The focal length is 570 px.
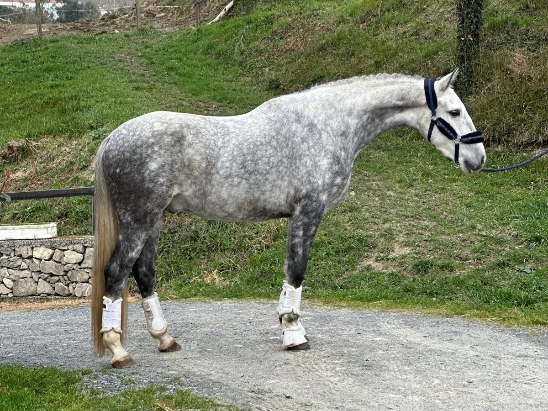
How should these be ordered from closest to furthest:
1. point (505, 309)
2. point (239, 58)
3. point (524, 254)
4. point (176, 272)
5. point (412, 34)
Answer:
point (505, 309), point (524, 254), point (176, 272), point (412, 34), point (239, 58)

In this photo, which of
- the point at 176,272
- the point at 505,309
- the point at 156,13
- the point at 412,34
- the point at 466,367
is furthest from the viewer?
the point at 156,13

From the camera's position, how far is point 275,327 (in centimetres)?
595

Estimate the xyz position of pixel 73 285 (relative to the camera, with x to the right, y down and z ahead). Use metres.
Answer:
(-3.20, 1.28, 9.09)

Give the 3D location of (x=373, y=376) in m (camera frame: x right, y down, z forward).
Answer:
(0.74, 1.29, 4.27)

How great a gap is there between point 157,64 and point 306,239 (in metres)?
17.0

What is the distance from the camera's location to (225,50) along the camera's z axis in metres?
20.8

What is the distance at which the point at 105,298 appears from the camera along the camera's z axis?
4.49 meters

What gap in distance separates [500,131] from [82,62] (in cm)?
1497

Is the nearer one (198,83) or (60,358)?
(60,358)

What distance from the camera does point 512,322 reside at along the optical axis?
590cm

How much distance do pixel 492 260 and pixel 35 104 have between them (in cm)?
1351

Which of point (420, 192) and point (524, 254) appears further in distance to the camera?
point (420, 192)

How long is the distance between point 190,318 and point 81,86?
1247cm

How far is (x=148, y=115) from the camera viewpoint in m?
4.66

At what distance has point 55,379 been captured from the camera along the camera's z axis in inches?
165

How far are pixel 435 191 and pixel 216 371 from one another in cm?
675

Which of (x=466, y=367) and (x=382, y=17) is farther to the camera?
(x=382, y=17)

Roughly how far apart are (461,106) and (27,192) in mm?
7005

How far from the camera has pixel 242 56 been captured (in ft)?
65.0

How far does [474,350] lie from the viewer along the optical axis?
4977mm

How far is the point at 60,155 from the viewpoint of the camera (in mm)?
13055

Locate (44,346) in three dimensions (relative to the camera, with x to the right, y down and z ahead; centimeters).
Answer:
(-223, 137, 554)
